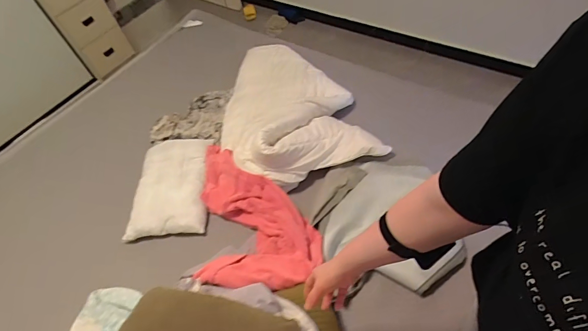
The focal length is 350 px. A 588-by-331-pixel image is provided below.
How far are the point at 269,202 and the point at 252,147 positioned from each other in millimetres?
180

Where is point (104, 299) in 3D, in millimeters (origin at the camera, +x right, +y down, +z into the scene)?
(-555, 393, 1032)

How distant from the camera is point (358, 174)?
1.140 m

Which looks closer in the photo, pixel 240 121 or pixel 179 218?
pixel 179 218

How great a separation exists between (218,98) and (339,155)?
61.9 centimetres

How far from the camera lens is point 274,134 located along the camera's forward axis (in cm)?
113.4

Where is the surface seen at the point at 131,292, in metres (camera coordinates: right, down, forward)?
(-0.483, 0.378, 1.044)

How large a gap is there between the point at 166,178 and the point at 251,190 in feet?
1.074

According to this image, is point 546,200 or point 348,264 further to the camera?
point 348,264

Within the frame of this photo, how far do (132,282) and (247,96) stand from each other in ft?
3.861

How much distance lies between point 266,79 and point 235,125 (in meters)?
0.226

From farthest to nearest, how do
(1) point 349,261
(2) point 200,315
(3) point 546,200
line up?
(2) point 200,315 > (1) point 349,261 > (3) point 546,200

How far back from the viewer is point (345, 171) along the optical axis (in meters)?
1.165

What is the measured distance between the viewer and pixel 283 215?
104.9cm

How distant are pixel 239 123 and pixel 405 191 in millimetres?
644

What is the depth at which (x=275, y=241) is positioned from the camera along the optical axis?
1.036 meters

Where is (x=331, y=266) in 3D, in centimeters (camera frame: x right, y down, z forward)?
(6.8, 18.1, 63.2)

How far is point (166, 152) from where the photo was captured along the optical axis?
49.55 inches

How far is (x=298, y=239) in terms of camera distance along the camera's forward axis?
1.025 m

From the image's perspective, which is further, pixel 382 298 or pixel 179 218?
pixel 179 218

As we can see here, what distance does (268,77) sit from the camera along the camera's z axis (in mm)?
1375

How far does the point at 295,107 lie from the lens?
1189mm

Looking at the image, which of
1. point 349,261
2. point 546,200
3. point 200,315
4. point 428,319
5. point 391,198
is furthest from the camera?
point 391,198
